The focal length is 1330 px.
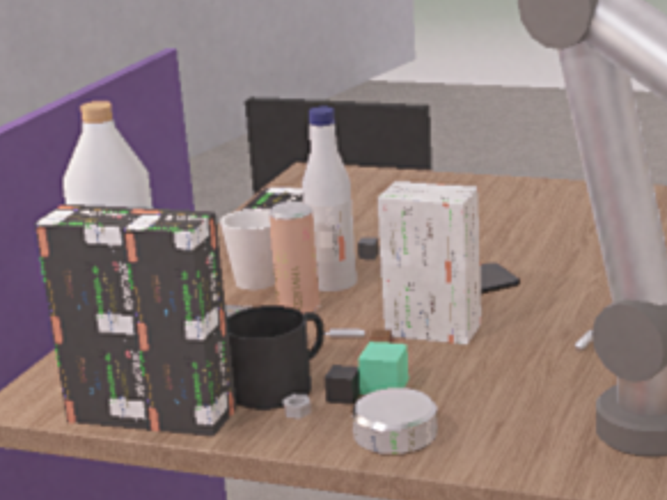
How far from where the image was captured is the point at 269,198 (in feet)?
6.117

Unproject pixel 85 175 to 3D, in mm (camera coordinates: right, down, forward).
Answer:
(-257, -77, 1415)

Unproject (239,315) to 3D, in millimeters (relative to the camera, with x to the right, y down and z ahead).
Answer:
(-102, 72, 1468)

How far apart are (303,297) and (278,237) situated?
3.22 inches

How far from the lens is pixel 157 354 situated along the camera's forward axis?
1361 millimetres

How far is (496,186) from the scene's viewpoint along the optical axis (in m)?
2.066

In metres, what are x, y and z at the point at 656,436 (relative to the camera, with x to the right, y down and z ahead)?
(0.311, 0.180, 1.261)

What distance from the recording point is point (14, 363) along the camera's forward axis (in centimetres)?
189.3

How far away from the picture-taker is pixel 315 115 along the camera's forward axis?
1.652 m

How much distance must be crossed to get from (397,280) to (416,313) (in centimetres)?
4.4

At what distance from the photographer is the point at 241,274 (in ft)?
5.687

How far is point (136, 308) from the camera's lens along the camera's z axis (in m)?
1.348

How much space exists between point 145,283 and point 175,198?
97.3 cm

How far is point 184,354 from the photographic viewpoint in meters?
1.350

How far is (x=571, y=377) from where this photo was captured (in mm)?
1445
